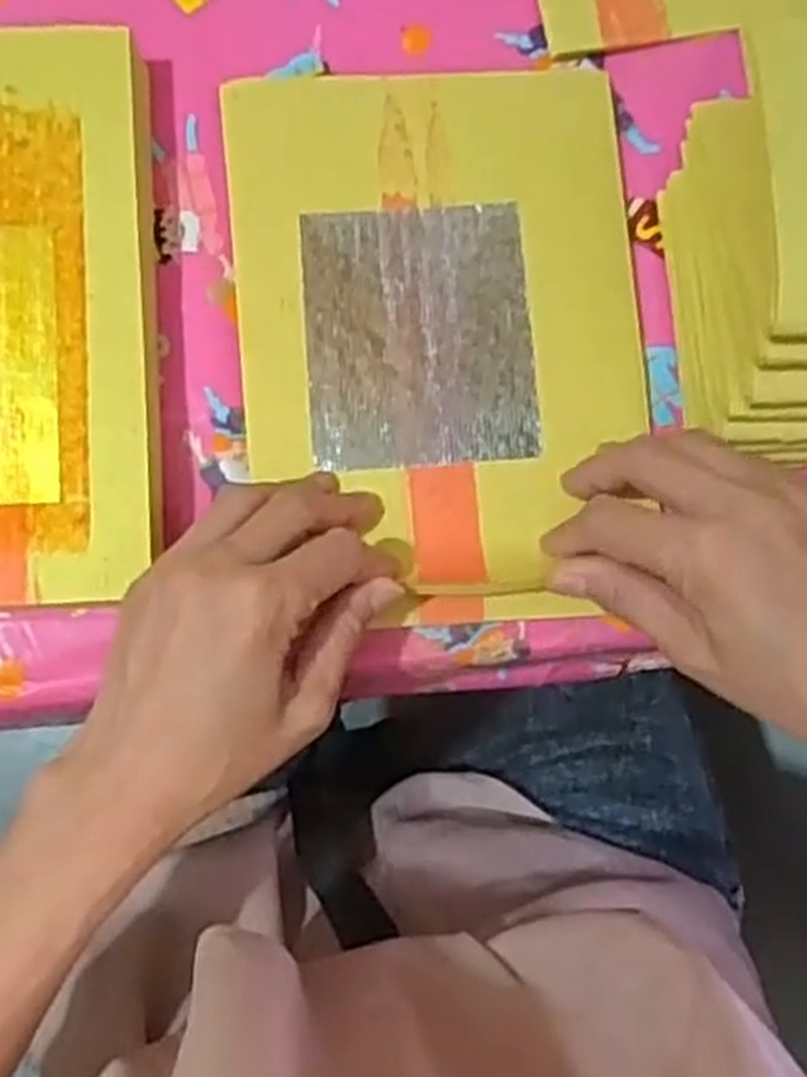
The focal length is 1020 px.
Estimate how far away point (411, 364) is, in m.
0.405
